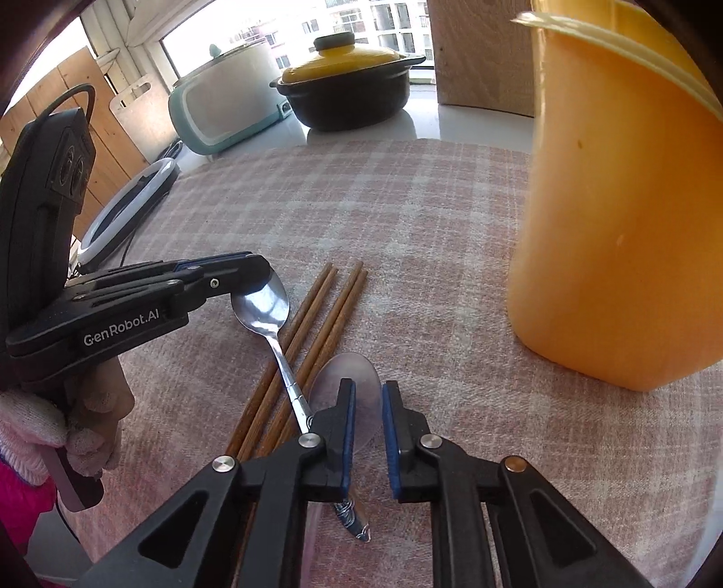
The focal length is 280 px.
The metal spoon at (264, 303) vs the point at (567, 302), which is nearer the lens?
the point at (567, 302)
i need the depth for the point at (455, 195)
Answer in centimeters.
18.3 centimeters
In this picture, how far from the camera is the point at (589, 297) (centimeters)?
6.7 centimeters
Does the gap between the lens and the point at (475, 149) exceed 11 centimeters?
yes
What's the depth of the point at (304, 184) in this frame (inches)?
8.9 inches
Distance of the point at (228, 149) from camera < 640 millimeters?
yes
